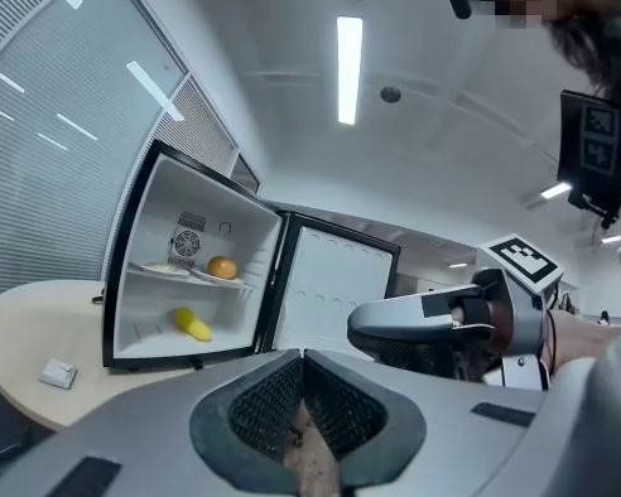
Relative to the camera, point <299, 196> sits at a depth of 2951 mm.
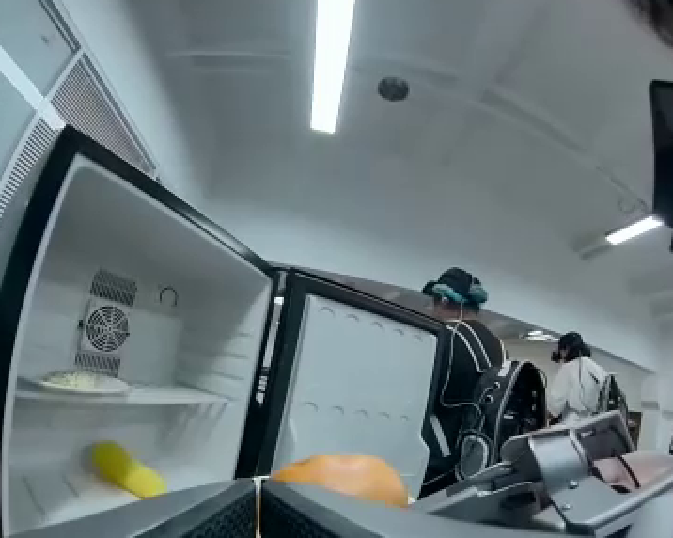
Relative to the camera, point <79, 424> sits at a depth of 283 mm.
